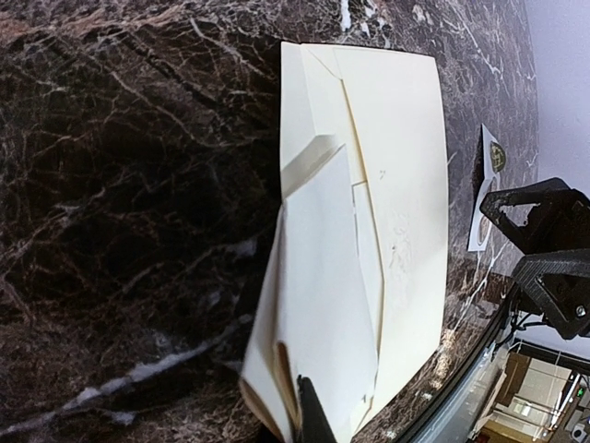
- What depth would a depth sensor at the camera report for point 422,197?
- About 17.0 cm.
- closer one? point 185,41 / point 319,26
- Point 185,41.
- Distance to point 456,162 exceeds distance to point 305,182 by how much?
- About 9.1 cm.
